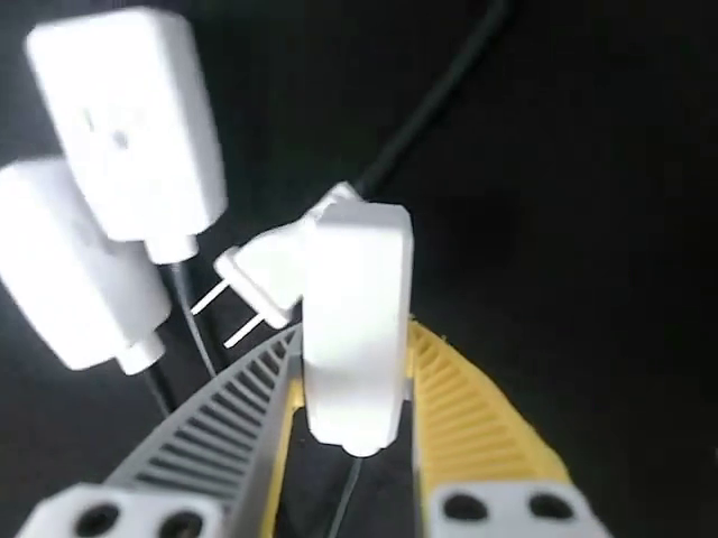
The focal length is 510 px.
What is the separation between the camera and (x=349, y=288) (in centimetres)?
10.0

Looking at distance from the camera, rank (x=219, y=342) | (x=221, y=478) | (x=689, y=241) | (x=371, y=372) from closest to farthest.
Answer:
(x=221, y=478) < (x=371, y=372) < (x=689, y=241) < (x=219, y=342)

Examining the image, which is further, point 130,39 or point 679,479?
point 679,479

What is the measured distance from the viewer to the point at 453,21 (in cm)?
12.1

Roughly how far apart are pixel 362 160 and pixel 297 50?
0.102 ft

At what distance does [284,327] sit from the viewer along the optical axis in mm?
147

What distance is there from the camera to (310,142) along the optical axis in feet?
0.43

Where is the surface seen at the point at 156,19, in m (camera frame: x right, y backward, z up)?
(-0.041, -0.110, 0.052)

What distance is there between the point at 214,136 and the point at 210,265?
3.6 cm

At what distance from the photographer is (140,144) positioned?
4.67 inches

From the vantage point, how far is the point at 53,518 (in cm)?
6.8

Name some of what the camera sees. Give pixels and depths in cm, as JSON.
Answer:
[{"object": "white outlet socket", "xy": [356, 325], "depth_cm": 10.3}]

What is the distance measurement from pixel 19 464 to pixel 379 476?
12.2 centimetres

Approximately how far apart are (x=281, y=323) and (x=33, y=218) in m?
0.06

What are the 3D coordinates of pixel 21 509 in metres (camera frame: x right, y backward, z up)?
(-0.114, -0.178, -0.087)

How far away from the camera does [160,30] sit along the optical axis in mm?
111

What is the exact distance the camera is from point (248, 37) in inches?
5.01

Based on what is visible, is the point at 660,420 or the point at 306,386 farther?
the point at 660,420
